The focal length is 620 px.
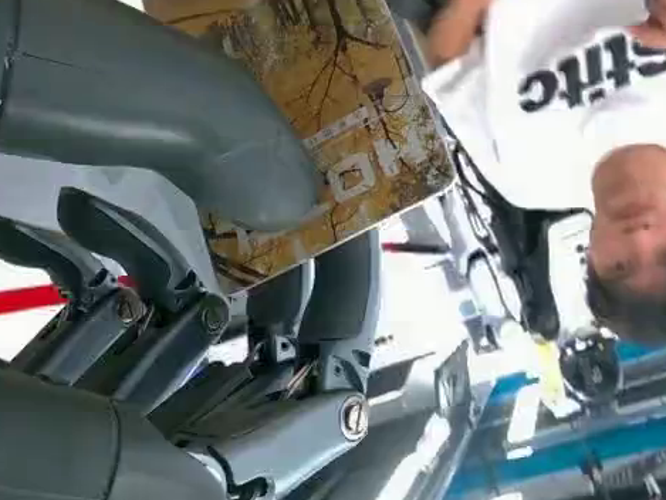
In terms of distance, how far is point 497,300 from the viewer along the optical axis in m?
1.906

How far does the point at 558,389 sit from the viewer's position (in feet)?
6.574

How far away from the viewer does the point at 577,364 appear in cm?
199.4

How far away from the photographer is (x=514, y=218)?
1.990m

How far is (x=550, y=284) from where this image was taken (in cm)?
189.4
